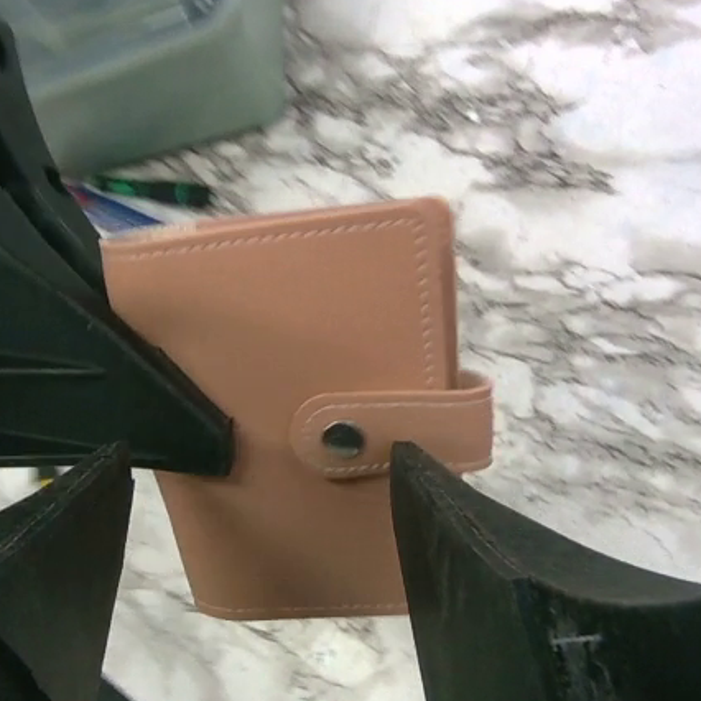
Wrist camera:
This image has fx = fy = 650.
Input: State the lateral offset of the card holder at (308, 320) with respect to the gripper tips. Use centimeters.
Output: About 1.1 centimeters to the right, I think.
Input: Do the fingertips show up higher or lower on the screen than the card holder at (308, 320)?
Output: The fingertips are lower in the photo.
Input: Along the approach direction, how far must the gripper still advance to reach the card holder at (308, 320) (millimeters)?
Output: 17 millimeters or so.
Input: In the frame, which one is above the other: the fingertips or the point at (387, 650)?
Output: The fingertips appear above the point at (387, 650) in the frame.
